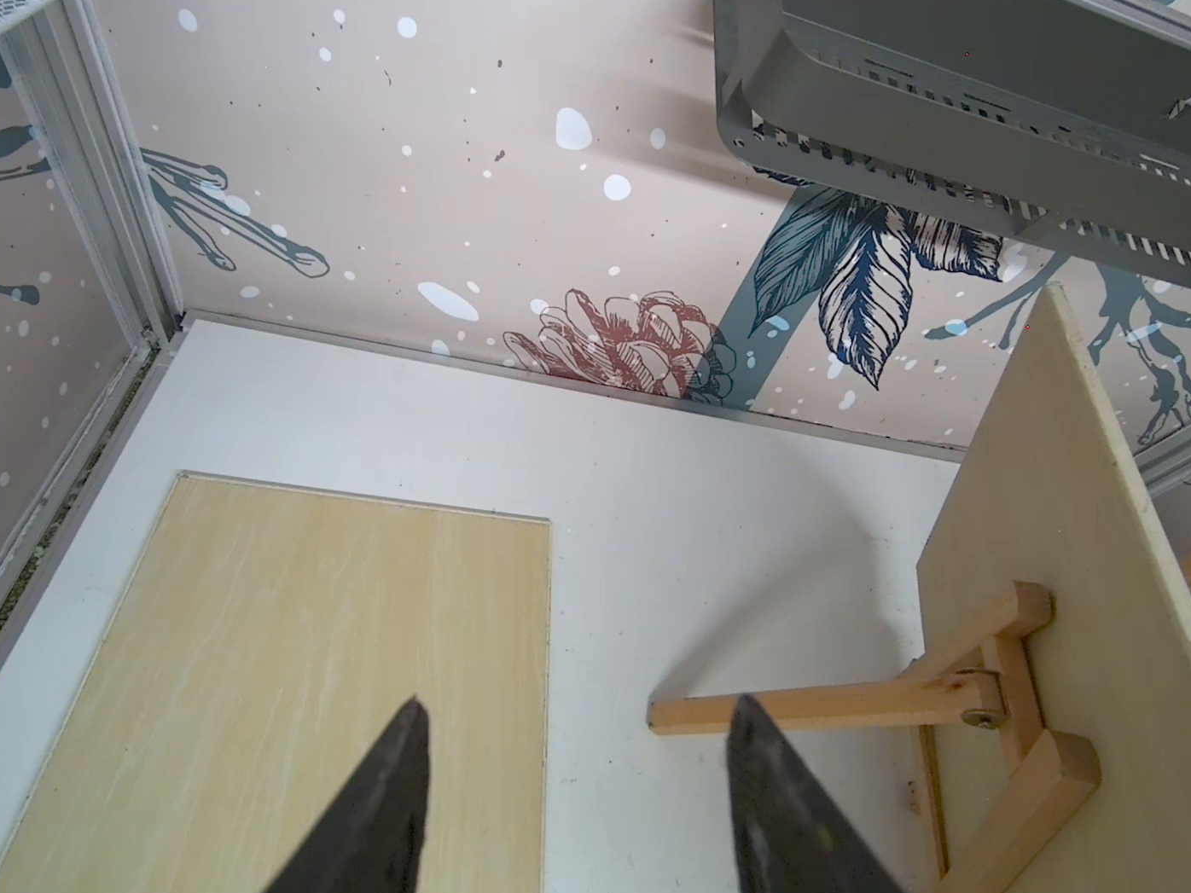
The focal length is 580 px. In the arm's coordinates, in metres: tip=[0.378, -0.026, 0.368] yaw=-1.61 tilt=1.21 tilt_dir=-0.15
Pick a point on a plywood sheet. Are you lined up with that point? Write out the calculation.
Plywood sheet: pixel (303, 608)
Spot straight below the gripper: (417, 879)
Error right in the picture ≈ -0.106 m
Error up in the picture ≈ 0.144 m
Picture right, in the arm's axes = (cos(yaw), sin(yaw)) = (cos(-1.61), sin(-1.61)) = (-0.039, -0.999)
Picture up, in the arm's axes = (-sin(yaw), cos(yaw)) = (0.999, -0.039)
Move = error right × picture right + error up × picture up = -0.106 × (-0.039, -0.999) + 0.144 × (0.999, -0.039) = (0.148, 0.100) m
New position = tip + move = (0.378, -0.026) + (0.148, 0.100) = (0.526, 0.074) m
Length of the move = √(0.148² + 0.100²) = 0.179 m
Lined up (within 0.02 m)? 0.179 ≥ 0.02, so no
